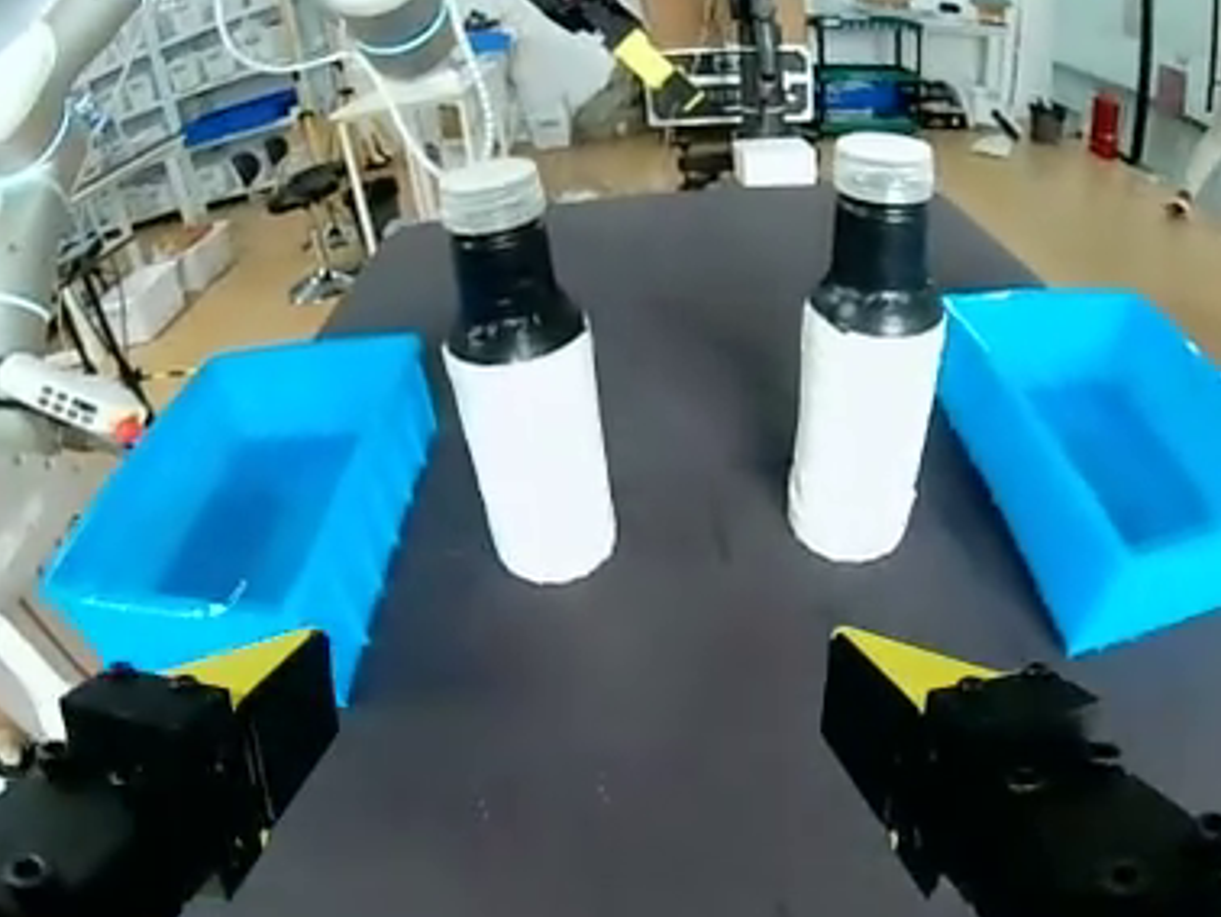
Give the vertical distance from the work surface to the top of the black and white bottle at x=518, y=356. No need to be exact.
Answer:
0.20m.
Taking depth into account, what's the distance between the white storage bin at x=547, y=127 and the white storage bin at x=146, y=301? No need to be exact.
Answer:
2.62m.
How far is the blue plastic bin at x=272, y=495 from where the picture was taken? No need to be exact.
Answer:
0.40m.
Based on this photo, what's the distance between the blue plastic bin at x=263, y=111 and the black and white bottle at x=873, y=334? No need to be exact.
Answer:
4.50m.
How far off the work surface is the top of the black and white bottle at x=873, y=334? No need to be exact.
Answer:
0.19m.
